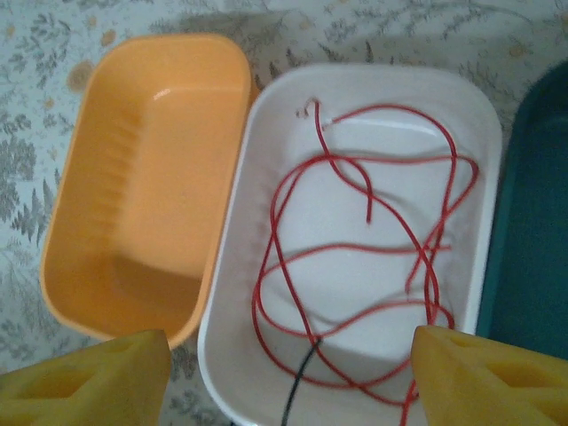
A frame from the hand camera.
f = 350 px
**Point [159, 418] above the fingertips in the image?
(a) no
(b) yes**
(a)

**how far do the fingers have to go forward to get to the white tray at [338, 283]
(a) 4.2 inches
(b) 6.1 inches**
(b)

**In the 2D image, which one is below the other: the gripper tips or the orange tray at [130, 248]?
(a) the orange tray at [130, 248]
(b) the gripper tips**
(b)

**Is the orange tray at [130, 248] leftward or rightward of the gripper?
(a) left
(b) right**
(a)

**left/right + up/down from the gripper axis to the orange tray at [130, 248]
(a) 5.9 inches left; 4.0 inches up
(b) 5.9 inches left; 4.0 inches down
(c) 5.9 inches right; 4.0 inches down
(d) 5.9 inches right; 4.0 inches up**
(b)

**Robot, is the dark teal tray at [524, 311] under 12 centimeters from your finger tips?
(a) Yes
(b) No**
(b)

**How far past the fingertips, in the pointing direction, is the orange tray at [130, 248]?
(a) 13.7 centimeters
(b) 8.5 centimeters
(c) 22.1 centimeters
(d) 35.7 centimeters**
(c)

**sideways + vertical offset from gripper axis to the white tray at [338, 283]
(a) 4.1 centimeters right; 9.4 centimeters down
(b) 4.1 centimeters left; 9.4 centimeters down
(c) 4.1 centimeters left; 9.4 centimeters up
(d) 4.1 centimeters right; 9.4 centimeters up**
(a)

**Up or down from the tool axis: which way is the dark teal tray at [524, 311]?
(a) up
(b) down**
(b)

